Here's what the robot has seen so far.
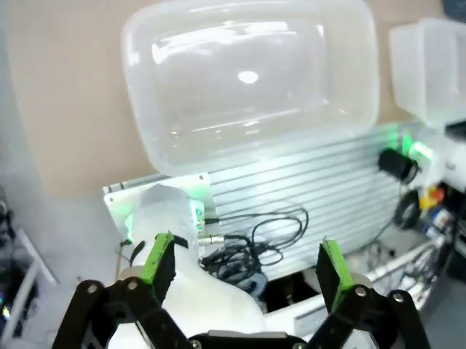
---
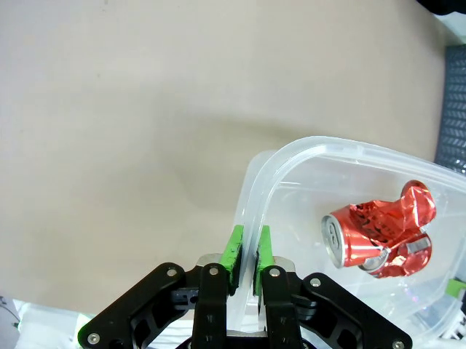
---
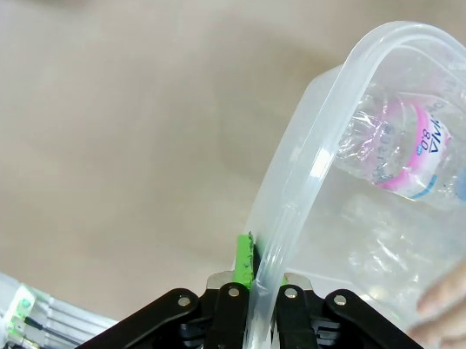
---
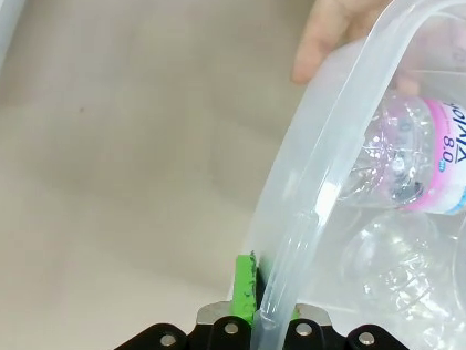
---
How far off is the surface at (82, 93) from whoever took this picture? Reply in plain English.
The surface at (82, 93) sits 23.0cm from the camera.

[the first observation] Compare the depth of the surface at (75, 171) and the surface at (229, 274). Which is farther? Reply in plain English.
Of the surface at (75, 171) and the surface at (229, 274), the one sitting further away is the surface at (229, 274).

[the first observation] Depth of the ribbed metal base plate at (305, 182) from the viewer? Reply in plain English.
Relative to the camera, the ribbed metal base plate at (305, 182) sits at a depth of 66.9cm.

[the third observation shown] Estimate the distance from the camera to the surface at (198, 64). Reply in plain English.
The surface at (198, 64) is at a depth of 25.5cm.

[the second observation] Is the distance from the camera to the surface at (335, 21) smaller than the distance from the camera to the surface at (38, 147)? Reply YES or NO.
NO

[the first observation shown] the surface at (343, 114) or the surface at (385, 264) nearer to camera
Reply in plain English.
Looking at the surface at (343, 114) and the surface at (385, 264), what sits nearer the lens is the surface at (343, 114).

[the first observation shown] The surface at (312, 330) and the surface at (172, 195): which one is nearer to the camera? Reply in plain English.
Weighing the surface at (312, 330) against the surface at (172, 195) for camera distance, the nearer is the surface at (172, 195).

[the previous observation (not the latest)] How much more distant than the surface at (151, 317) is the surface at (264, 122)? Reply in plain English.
The depth gap between the surface at (151, 317) and the farther surface at (264, 122) is 18.7cm.

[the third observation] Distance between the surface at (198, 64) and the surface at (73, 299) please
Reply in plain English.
From the surface at (198, 64) to the surface at (73, 299) it is 28.2cm.

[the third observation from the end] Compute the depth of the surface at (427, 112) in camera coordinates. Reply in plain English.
The surface at (427, 112) lies at roughly 38.1cm from the camera.

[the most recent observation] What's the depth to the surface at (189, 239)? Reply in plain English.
Looking through the camera, the surface at (189, 239) is about 27.2cm away.

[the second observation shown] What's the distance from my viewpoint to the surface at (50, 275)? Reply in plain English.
The range from the camera to the surface at (50, 275) is 29.9cm.

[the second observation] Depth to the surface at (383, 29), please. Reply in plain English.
The camera sees the surface at (383, 29) at a depth of 32.1cm.

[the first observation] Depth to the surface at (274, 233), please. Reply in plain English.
The depth of the surface at (274, 233) is 70.5cm.

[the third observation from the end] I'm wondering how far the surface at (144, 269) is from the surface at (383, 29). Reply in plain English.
The direct distance between the surface at (383, 29) and the surface at (144, 269) works out to 50.7cm.

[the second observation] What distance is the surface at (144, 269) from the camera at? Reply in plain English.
The distance from the camera to the surface at (144, 269) is 33.0cm.

